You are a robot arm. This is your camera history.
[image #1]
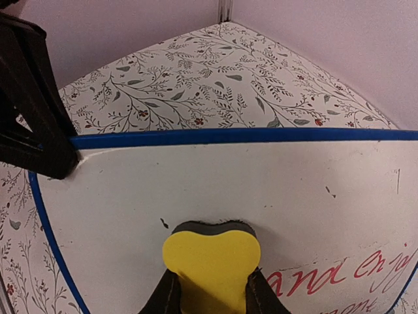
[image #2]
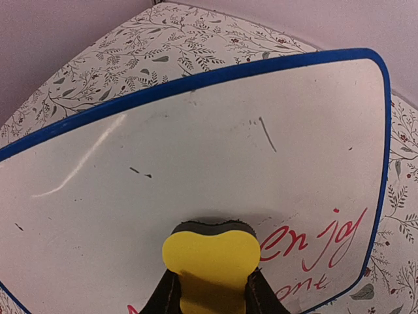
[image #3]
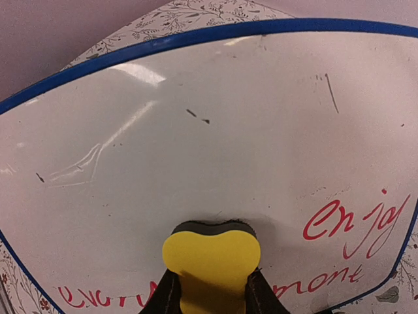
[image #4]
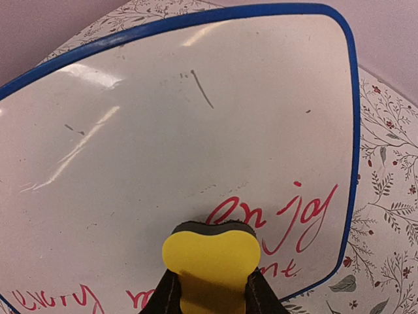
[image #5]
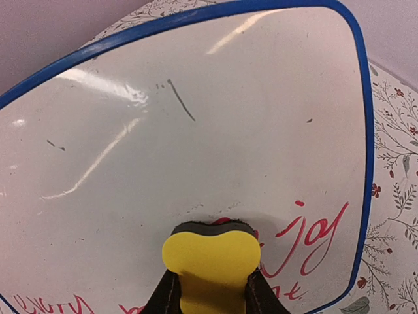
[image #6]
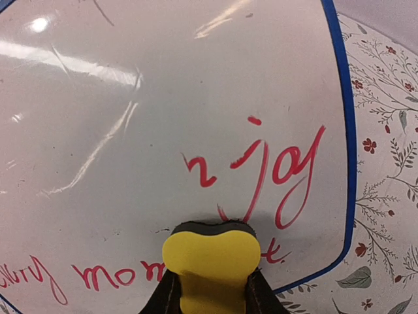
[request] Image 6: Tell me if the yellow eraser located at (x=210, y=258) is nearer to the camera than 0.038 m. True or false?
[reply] False
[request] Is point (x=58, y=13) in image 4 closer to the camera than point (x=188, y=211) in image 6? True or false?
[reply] False
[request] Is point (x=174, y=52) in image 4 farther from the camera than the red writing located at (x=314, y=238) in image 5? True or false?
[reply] False
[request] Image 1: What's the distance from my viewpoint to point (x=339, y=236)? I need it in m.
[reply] 0.113 m
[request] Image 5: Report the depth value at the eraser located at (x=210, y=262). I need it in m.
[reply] 0.079 m
